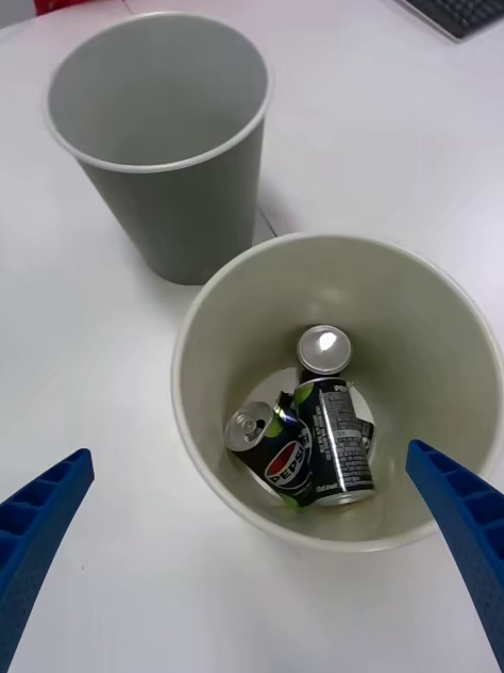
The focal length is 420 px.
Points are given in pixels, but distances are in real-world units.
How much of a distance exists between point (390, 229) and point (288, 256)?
311 millimetres

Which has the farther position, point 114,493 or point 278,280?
point 114,493

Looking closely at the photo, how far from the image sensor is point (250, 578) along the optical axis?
417 mm

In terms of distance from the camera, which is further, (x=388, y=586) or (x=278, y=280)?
(x=388, y=586)

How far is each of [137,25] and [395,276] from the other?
35.8cm

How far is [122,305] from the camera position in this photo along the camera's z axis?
0.537 m

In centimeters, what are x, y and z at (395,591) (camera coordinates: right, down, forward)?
(14.3, 25.5, 41.3)

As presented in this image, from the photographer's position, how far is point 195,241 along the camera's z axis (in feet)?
1.486

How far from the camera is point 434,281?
0.973 ft

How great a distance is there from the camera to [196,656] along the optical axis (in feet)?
1.280

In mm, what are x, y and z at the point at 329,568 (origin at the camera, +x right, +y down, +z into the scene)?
(78, 235, 421)

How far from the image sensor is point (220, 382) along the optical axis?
0.383 m

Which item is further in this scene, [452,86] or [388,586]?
[452,86]

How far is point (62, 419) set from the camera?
0.477 metres

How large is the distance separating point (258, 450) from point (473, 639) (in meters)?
0.282

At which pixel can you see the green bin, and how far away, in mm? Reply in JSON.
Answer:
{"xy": [211, 314], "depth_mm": 309}

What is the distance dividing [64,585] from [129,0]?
3.133ft

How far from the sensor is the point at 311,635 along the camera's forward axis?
0.399 meters

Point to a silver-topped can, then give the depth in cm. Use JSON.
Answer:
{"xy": [322, 349], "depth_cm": 39.1}
